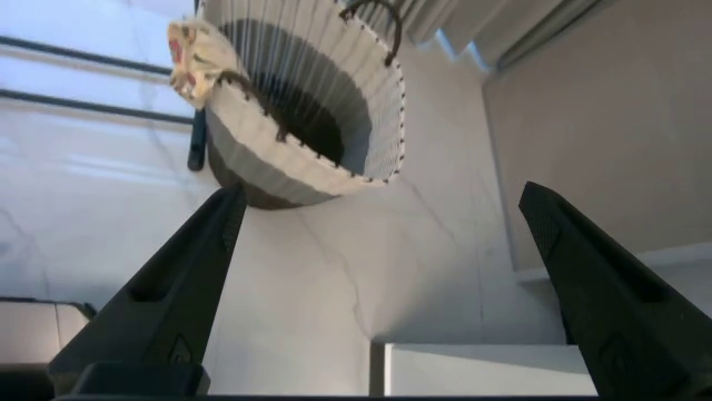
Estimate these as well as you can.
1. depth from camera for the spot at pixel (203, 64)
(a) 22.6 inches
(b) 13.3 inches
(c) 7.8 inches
(a)
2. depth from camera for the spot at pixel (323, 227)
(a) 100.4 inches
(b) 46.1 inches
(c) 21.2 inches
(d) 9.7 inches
(b)
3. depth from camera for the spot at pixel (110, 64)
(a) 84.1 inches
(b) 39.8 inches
(b)
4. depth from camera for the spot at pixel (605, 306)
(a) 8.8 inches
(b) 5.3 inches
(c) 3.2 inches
(b)
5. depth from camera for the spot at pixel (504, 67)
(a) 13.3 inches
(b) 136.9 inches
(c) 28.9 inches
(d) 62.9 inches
(d)
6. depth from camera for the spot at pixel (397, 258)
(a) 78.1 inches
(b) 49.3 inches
(b)
